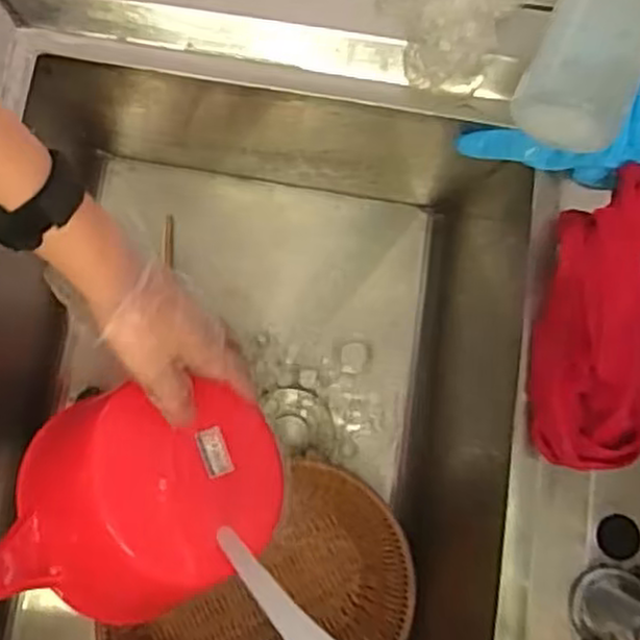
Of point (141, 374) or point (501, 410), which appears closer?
point (141, 374)

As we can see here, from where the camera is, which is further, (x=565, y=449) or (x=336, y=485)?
(x=336, y=485)

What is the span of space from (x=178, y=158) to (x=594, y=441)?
448 mm

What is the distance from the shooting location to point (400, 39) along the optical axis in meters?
0.544

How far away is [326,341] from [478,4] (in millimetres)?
371

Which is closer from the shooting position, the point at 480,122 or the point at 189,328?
the point at 189,328

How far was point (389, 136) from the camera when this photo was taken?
615 mm

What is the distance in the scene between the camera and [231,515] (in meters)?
0.504

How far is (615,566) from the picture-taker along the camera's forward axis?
20.73 inches

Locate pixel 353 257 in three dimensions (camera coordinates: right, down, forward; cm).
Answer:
(3.3, -6.4, 79.6)

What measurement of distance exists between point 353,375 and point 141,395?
0.323 meters

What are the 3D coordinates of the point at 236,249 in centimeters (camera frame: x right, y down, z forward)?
(-8.7, -7.3, 78.9)

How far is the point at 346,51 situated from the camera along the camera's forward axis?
54.5cm

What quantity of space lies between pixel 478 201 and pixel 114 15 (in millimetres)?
374

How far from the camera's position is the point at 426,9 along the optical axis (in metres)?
0.533

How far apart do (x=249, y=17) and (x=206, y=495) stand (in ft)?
1.089

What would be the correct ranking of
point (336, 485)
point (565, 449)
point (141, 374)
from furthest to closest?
point (336, 485)
point (565, 449)
point (141, 374)

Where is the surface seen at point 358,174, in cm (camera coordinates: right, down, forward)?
(3.6, -14.0, 73.6)

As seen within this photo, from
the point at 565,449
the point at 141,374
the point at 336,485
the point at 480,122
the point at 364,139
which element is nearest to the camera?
the point at 141,374

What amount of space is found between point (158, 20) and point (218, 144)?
0.166 m

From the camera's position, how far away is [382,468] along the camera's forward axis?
79.0 centimetres

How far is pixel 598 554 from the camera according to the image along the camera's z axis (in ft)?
1.731

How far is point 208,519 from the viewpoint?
495mm
